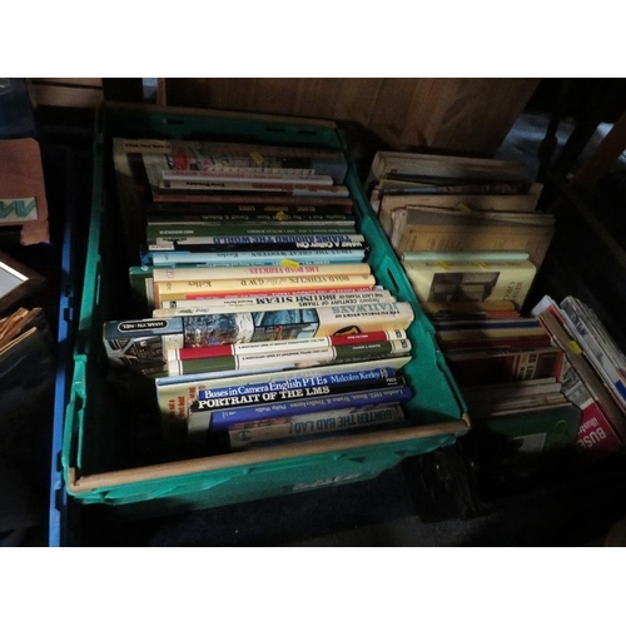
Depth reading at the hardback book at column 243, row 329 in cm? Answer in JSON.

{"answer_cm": 72.1}

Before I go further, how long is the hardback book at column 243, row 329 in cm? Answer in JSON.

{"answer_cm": 33.1}

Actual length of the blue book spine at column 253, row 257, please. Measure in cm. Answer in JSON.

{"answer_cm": 25.3}

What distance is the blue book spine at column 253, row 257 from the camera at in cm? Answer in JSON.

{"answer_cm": 77.8}

